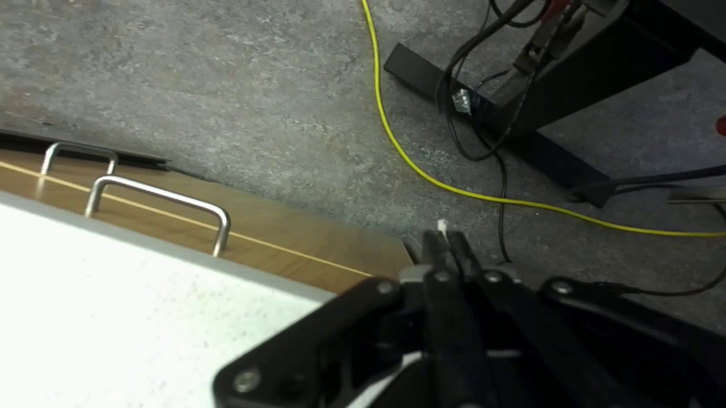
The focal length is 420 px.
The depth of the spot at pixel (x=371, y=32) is 100 centimeters.
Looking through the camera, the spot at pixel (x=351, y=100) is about 101 centimeters away.
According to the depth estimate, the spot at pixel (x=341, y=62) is 101 centimeters from the camera.
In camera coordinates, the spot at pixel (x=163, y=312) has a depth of 20 centimeters.
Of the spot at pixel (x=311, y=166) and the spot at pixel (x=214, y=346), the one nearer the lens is the spot at pixel (x=214, y=346).
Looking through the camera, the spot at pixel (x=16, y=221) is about 20 centimeters away.
